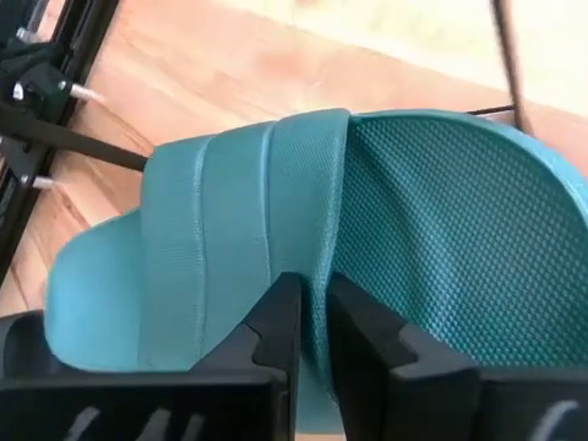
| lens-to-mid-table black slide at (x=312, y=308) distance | not found |
